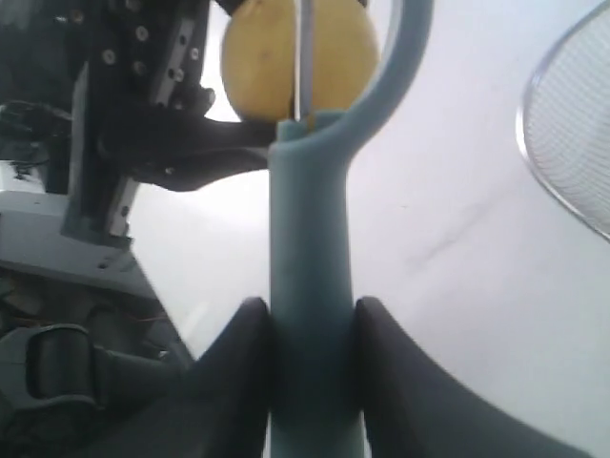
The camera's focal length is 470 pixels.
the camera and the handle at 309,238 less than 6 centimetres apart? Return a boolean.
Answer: false
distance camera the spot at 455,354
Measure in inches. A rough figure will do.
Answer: 14 inches
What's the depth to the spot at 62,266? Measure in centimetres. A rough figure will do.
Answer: 132 centimetres
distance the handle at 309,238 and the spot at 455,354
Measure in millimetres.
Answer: 309 millimetres
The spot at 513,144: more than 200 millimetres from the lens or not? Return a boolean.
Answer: true
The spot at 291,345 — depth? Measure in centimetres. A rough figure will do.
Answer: 10 centimetres
